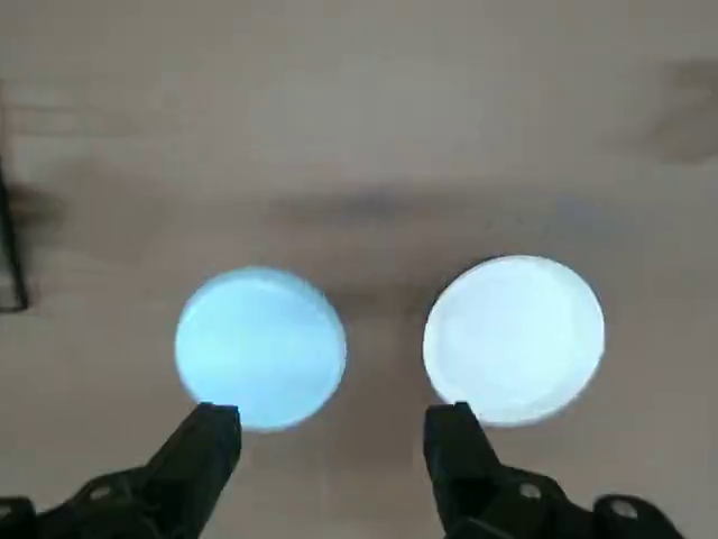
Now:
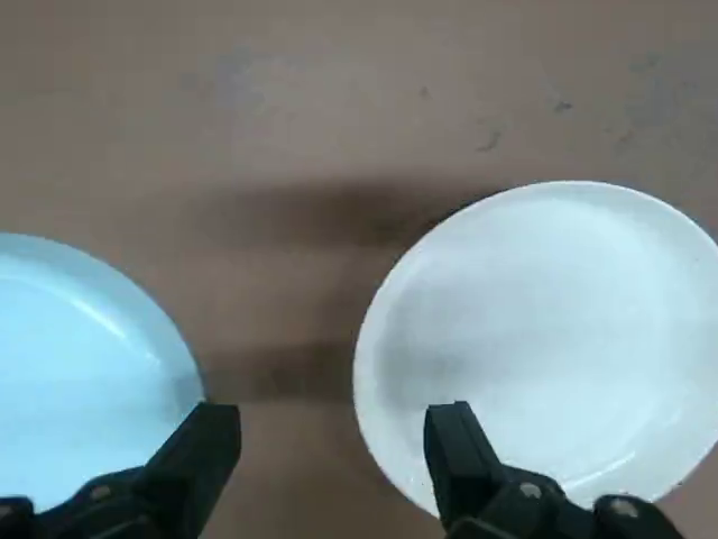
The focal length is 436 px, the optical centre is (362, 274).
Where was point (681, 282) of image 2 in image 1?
[577, 302]
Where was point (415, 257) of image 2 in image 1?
[454, 287]
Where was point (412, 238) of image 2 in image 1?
[452, 278]
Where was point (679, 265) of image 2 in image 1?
[576, 294]
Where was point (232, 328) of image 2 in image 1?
[364, 317]
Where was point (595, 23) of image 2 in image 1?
[538, 187]
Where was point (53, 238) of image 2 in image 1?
[285, 273]
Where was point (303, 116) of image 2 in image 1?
[407, 222]
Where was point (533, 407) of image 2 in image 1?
[508, 361]
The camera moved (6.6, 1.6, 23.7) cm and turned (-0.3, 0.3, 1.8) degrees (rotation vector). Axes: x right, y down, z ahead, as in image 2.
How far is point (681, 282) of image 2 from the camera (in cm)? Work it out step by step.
Same point in image 1: (577, 302)
Lens distortion: small
Without the rotation = (577, 302) rotated by (0.3, -0.3, -1.8) degrees = (575, 293)
Disparity in x = 575 - 681 = -106 px
Pixels from centre = 575 - 362 = 213 px
Depth = (focal length * move right - pixels from centre * move ahead) / disparity = (436 * 6.6 - 213 * 23.7) / (-106) = (2877.6 - 5048.1) / (-106) = -2170.5 / (-106) = 20.5 cm
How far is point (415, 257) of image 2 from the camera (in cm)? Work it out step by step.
Same point in image 1: (454, 287)
Lens distortion: small
Without the rotation = (454, 287) rotated by (0.3, -0.3, -1.8) degrees = (452, 282)
Disparity in x = 452 - 415 = 37 px
Pixels from centre = 452 - 362 = 90 px
Depth = (focal length * move right - pixels from centre * move ahead) / disparity = (436 * 6.6 - 90 * 23.7) / 37 = (2877.6 - 2133) / 37 = 744.6 / 37 = 20.1 cm
